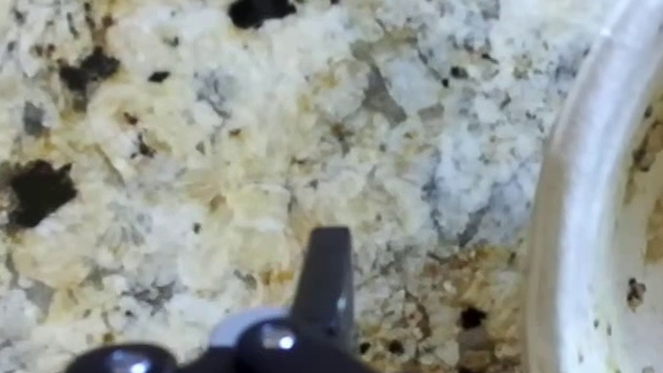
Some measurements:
Prompt: distance from camera to pixel 236,264 (centimetres)? Just the number.
Response: 23.5

Prompt: distance from camera to pixel 210,202 (centimetres)? Just the number.
Response: 23.4

Prompt: distance from camera to pixel 360,189 (centimetres)? Just the number.
Response: 23.1

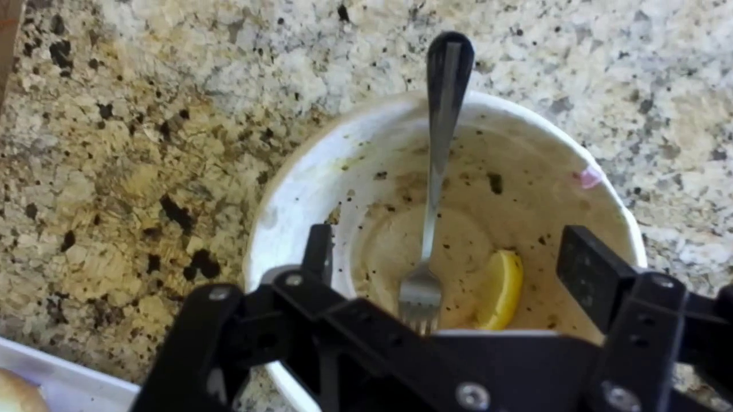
Prompt: distance from camera to pixel 315,317 (centimetres)? Just the number.
Response: 10.0

Prompt: distance from camera to pixel 547,282 (centimetres)? Just the number.
Response: 25.7

Prompt: distance from camera to pixel 408,138 (centimetres)? Just the number.
Response: 23.4

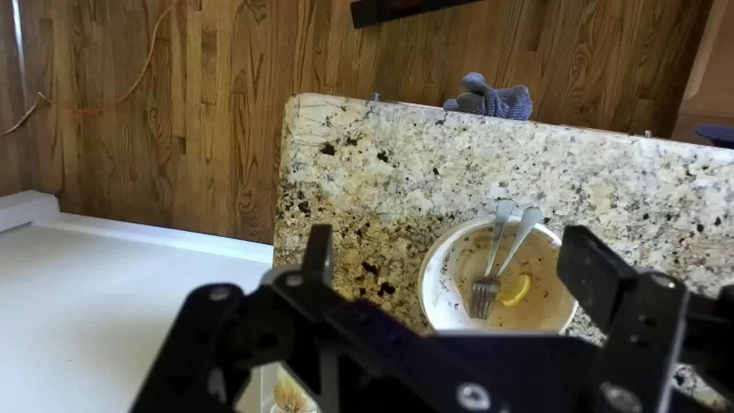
Prompt: distance from camera to pixel 242,361 (centimetres)? Just the number.
Response: 11.2

Prompt: distance from camera to pixel 86,271 (centimetres)? Just the number.
Response: 136.3

Prompt: distance from camera to pixel 374,118 (centimetres)? Just the number.
Response: 58.5

